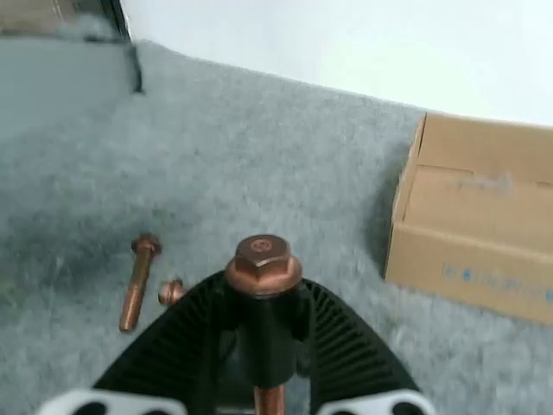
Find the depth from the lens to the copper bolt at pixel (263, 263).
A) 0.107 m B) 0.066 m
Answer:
A
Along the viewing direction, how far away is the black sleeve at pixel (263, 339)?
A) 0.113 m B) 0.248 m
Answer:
A
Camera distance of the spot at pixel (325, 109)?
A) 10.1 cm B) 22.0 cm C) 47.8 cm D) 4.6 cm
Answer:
C
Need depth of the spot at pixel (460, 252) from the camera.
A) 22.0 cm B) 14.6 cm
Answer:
A
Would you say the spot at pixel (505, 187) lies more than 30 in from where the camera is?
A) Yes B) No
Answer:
B
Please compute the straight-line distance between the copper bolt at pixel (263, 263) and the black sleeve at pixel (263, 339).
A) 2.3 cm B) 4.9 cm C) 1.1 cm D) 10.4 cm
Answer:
A
